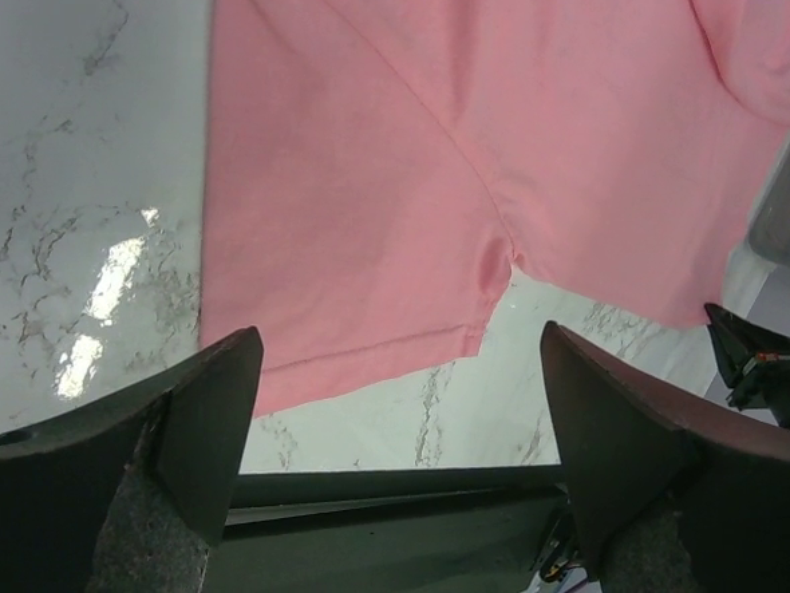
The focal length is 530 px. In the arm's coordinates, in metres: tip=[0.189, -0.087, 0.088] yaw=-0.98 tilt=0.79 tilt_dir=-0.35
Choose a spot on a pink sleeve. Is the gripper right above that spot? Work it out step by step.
Pink sleeve: at (761, 20)
Where the gripper would land: (266, 252)
Error right in the picture ≈ 0.434 m
Error up in the picture ≈ 0.083 m
Picture right, in the arm's axes = (cos(yaw), sin(yaw)) = (cos(-0.98), sin(-0.98)) = (0.557, -0.830)
Picture up, in the arm's axes = (-sin(yaw), cos(yaw)) = (0.830, 0.557)
Move = error right × picture right + error up × picture up = 0.434 × (0.557, -0.830) + 0.083 × (0.830, 0.557) = (0.311, -0.314) m
Target = tip + move = (0.189, -0.087) + (0.311, -0.314) = (0.500, -0.401) m
Length of the move = √(0.311² + (-0.314)²) = 0.442 m
Lined up (within 0.02 m)? 0.442 ≥ 0.02, so no
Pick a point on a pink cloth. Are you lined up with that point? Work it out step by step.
Pink cloth: at (437, 121)
Where the gripper would land: (266, 252)
Error right in the picture ≈ 0.089 m
Error up in the picture ≈ 0.041 m
Picture right, in the arm's axes = (cos(yaw), sin(yaw)) = (cos(-0.98), sin(-0.98)) = (0.557, -0.830)
Picture up, in the arm's axes = (-sin(yaw), cos(yaw)) = (0.830, 0.557)
Move = error right × picture right + error up × picture up = 0.089 × (0.557, -0.830) + 0.041 × (0.830, 0.557) = (0.084, -0.051) m
Target = tip + move = (0.189, -0.087) + (0.084, -0.051) = (0.273, -0.138) m
Length of the move = √(0.084² + (-0.051)²) = 0.098 m
Lined up (within 0.02 m)? 0.098 ≥ 0.02, so no
